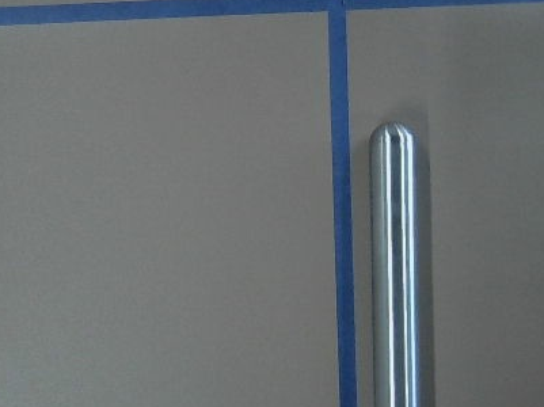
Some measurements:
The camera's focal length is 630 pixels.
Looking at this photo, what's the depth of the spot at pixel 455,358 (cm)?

approx. 35.9 centimetres

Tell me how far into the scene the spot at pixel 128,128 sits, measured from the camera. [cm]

approx. 34.9 centimetres

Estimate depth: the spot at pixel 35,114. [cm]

approx. 34.7 centimetres

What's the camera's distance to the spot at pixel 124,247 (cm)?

approx. 35.1 centimetres

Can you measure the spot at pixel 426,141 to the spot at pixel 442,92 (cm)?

approx. 2.8 centimetres

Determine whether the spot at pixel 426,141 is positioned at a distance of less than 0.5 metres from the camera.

yes

